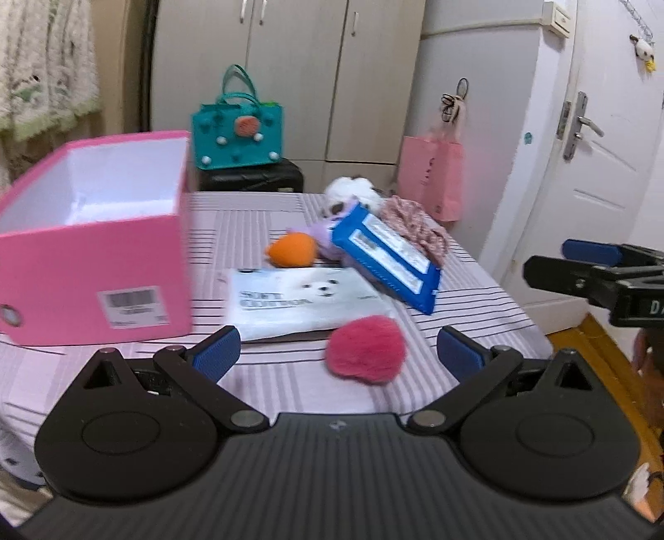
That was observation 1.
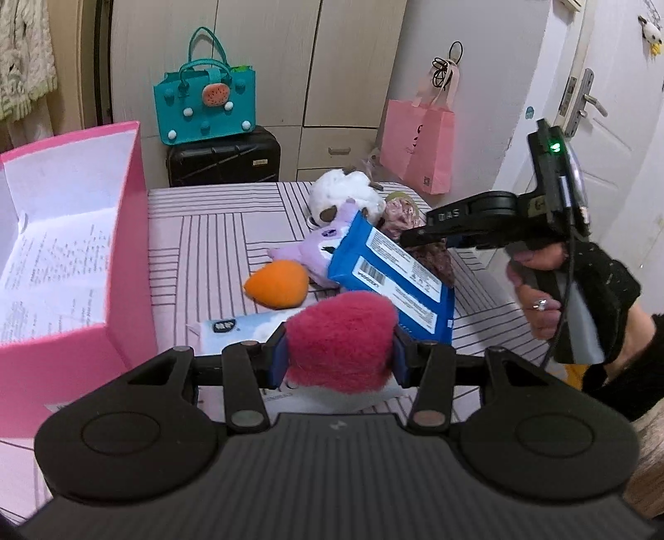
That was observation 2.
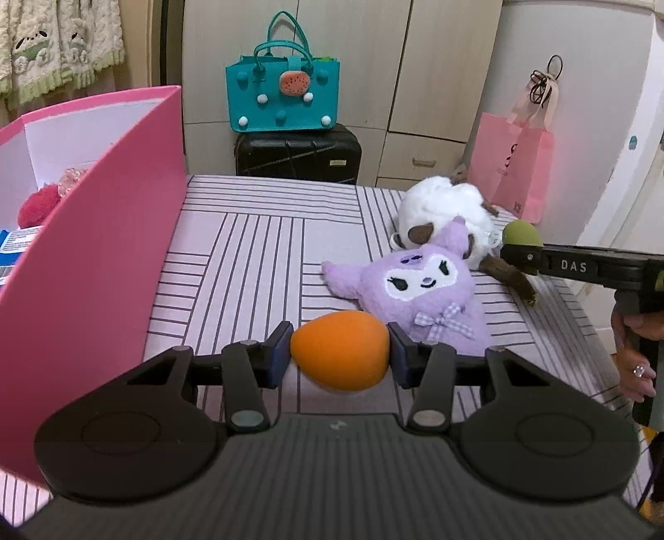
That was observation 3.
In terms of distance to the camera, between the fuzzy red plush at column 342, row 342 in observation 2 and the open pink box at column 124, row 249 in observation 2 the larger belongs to the open pink box.
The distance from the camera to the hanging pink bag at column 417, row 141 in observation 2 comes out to 37.0 inches.
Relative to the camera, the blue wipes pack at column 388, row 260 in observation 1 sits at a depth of 12.5 inches.
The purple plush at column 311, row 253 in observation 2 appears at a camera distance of 10.9 inches.
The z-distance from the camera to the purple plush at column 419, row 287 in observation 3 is 7.1 inches.
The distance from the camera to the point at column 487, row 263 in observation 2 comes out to 37.9 inches.
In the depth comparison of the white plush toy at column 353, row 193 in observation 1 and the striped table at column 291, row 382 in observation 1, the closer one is the striped table.
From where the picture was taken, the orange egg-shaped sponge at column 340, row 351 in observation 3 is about 5.1 inches away.
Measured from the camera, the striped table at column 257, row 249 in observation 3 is 9.5 inches away.
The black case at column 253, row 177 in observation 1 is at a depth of 38.2 inches.
